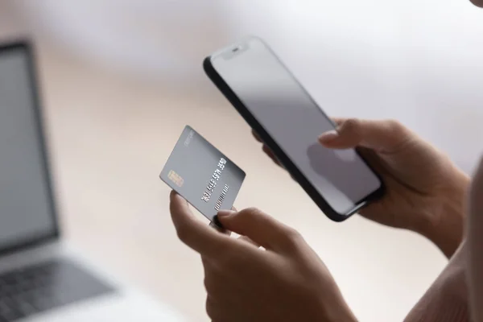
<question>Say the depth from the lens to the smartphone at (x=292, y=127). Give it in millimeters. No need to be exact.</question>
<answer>704 millimeters</answer>
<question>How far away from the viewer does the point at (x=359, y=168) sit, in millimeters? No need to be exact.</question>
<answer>732 millimeters</answer>
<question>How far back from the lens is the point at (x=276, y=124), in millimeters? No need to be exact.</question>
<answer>691 millimeters</answer>
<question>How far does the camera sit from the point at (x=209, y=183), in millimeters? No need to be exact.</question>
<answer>586 millimeters</answer>
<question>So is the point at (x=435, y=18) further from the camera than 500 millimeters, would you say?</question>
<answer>yes</answer>
